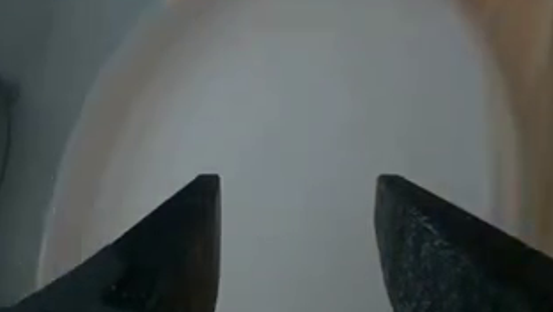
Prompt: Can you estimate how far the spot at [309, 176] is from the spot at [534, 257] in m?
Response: ~0.124 m

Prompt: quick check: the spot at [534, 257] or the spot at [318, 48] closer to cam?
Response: the spot at [534, 257]

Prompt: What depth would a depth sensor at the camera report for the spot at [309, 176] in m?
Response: ~0.197 m

